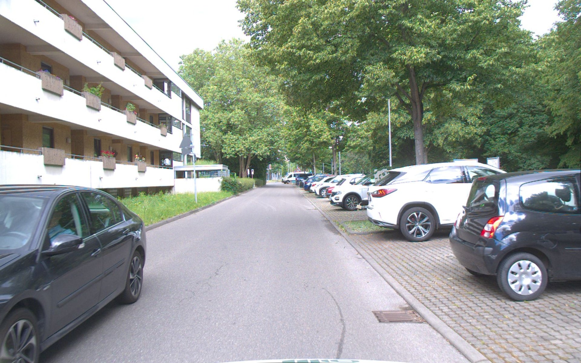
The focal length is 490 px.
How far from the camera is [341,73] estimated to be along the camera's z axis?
48.5 feet

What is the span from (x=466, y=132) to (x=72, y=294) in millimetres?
37903

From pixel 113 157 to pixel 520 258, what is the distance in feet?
76.9

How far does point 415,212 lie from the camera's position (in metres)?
11.0

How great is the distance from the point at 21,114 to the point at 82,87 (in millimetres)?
6763

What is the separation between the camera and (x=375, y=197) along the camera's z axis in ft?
37.6

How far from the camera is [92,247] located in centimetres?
469

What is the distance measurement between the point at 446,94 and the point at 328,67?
7137 millimetres

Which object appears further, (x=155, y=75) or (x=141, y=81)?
(x=155, y=75)

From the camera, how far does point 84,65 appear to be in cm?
2231

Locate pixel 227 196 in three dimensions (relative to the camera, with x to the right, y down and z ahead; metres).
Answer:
(-4.91, 1.22, 35.38)

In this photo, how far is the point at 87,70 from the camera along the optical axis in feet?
79.8

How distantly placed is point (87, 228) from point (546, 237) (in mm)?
5123

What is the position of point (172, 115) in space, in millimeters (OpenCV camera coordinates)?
(-10009, -4950, 39893)

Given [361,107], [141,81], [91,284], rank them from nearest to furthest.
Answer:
[91,284], [361,107], [141,81]

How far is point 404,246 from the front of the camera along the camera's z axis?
1043cm

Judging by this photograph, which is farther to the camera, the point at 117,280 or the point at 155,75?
the point at 155,75

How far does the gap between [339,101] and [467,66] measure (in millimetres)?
4258

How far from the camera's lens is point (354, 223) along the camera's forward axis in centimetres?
1523

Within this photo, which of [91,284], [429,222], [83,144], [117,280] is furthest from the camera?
[83,144]

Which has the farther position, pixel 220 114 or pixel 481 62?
pixel 220 114

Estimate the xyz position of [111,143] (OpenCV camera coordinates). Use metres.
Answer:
(-11.23, -2.06, 29.88)

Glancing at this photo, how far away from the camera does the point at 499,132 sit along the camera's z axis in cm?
4188
